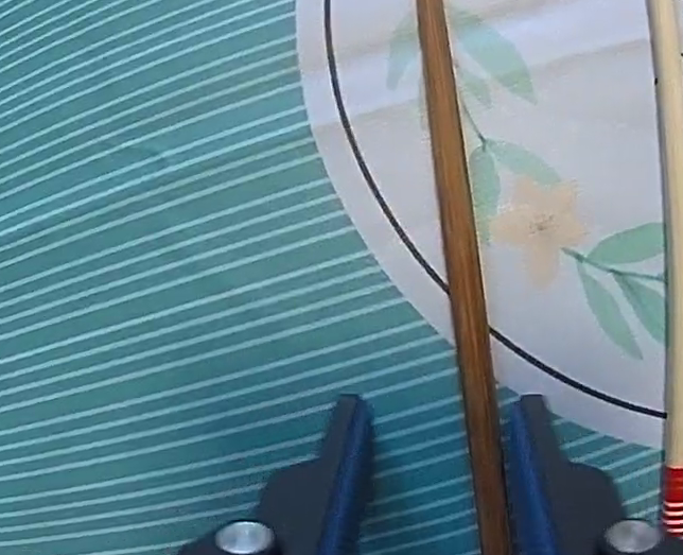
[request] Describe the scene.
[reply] Two thin sticks, one brown and one pale with a red end, lie on a teal surface with light stripes and a white area decorated with a flower and leaves. The dark jaws of a gripper reach in from the bottom, with the brown stick passing between them.
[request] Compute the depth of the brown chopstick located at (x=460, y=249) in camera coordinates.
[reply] 4.2 inches
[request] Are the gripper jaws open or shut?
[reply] Open
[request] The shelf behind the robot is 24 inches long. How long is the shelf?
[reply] The shelf is 24 inches long.
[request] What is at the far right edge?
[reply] A pale stick with a red end
